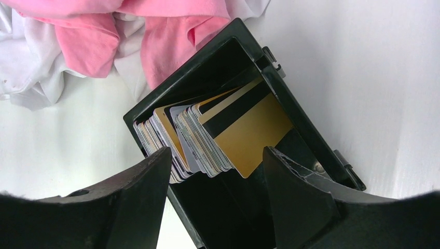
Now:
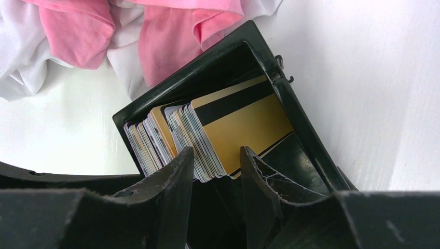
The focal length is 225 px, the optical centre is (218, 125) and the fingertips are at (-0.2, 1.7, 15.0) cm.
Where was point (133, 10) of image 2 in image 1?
[135, 22]
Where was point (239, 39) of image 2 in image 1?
[229, 35]
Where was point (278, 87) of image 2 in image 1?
[267, 75]
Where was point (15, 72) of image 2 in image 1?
[36, 84]
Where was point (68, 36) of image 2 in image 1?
[80, 49]
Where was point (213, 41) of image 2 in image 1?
[205, 42]
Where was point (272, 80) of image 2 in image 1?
[261, 70]
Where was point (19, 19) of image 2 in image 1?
[39, 37]
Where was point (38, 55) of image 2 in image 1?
[55, 68]
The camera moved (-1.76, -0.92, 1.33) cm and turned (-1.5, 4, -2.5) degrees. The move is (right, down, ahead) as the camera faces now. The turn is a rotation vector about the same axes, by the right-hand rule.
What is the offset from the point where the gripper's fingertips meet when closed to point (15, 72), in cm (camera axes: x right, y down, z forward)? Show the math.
Match in image 1: (36, 84)
Lens distortion: small
Corrected for the turn = (36, 84) rotated by (1.5, -4, 2.5) degrees = (10, 66)
Disparity in y = 66 - 72 = -6 px, too small to triangulate
Depth ≈ 24.6 cm
Right of the camera ≈ -22.5 cm
Down from the camera ≈ -5.8 cm
Offset = (right, down, depth) - fingertips = (-22.5, -5.8, 24.6) - (-0.2, 1.7, 15.0) = (-22.3, -7.5, 9.6) cm
Between the fingers? no
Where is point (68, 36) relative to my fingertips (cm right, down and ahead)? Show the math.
Match in image 1: (80, 49)
Lens distortion: small
Corrected for the turn = (80, 49) rotated by (1.5, -4, 2.5) degrees = (60, 32)
Disparity in x = 60 - 68 = -8 px, too small to triangulate
Depth ≈ 21.3 cm
Right of the camera ≈ -14.4 cm
Down from the camera ≈ -8.6 cm
Offset = (right, down, depth) - fingertips = (-14.4, -8.6, 21.3) - (-0.2, 1.7, 15.0) = (-14.2, -10.3, 6.3) cm
Between the fingers? no
